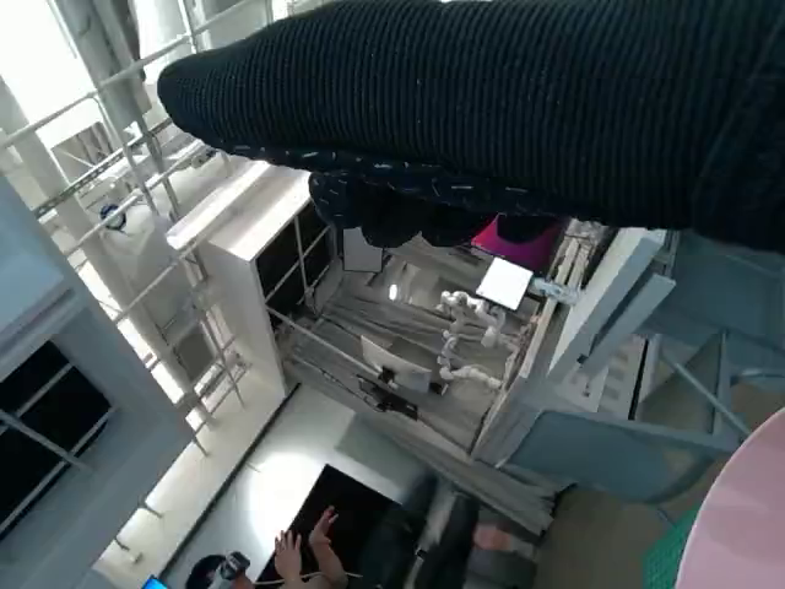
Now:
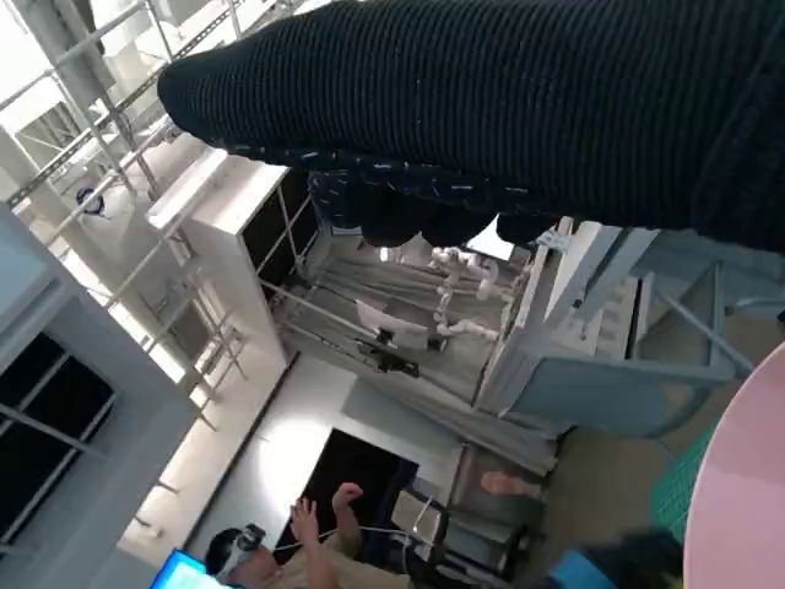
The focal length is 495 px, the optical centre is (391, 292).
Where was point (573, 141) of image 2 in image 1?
on the gripper
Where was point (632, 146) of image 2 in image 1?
on the gripper
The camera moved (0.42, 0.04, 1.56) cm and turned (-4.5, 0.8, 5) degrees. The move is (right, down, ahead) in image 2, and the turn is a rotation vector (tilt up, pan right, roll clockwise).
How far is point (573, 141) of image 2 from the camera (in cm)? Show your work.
In image 1: it moves with the camera, so can't triangulate
Depth by eye ≈ 7.0 cm
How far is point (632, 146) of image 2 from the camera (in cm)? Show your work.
In image 1: it moves with the camera, so can't triangulate
Depth by eye ≈ 6.7 cm
